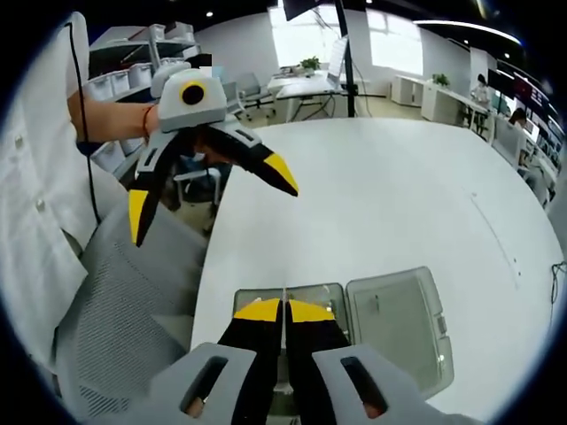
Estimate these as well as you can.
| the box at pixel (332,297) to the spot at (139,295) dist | 24.9 cm |
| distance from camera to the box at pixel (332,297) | 18.1 cm |
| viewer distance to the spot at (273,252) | 27.2 cm |
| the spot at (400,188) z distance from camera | 32.3 cm |
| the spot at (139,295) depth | 18.2 cm |
